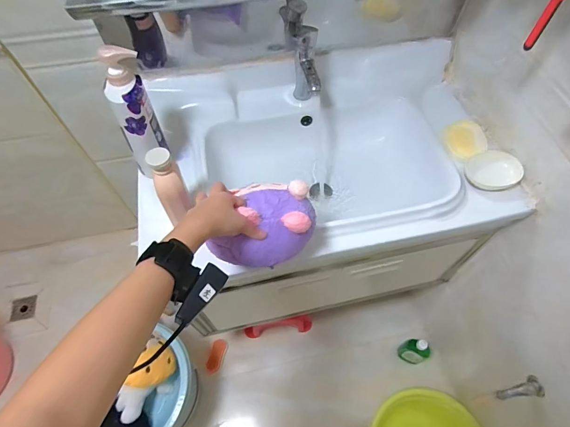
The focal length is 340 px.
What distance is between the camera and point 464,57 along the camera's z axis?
835 mm

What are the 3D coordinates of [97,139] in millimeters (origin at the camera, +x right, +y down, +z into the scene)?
(-492, -195, 922)

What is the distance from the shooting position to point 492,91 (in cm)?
76.4

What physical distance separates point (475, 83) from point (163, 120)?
730 millimetres

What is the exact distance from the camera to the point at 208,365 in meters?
1.204

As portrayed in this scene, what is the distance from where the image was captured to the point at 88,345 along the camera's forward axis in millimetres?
278

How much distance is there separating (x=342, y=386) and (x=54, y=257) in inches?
46.96

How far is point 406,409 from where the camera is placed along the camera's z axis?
115.8 centimetres

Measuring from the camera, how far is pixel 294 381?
1.208 metres

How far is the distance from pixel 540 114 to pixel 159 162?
0.714 m

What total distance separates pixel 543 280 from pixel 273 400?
907mm

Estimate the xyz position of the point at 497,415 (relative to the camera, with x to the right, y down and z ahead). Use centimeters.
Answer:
(60.8, 57.9, 96.6)

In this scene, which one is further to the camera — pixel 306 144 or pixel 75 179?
pixel 75 179

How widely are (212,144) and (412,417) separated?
1092 mm

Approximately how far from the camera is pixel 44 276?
4.457ft

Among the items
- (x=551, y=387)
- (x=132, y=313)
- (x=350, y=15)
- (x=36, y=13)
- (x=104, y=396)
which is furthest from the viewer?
(x=350, y=15)

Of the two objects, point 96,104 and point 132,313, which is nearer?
point 132,313

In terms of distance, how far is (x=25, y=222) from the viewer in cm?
129.3

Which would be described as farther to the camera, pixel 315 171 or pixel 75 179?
pixel 75 179

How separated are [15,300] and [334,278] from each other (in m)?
1.170

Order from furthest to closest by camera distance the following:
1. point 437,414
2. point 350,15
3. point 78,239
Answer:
point 78,239
point 437,414
point 350,15

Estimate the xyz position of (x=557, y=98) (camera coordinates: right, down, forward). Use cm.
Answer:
(50.2, -21.2, 61.7)

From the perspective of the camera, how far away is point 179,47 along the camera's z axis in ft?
3.062
